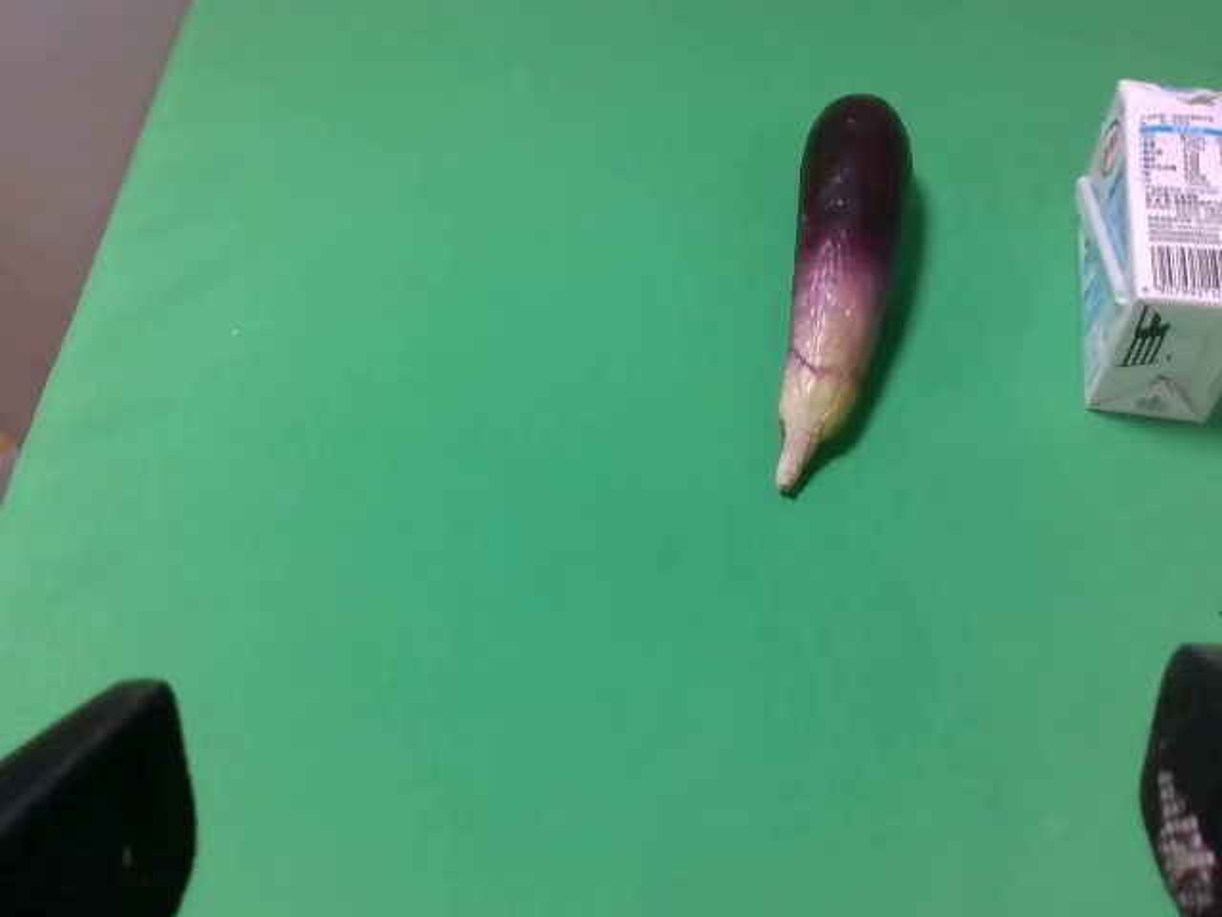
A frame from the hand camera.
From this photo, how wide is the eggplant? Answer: Somewhere near 3.2 cm.
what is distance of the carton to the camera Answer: Somewhere near 37.1 cm.
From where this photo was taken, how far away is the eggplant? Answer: The depth is 41.1 cm.
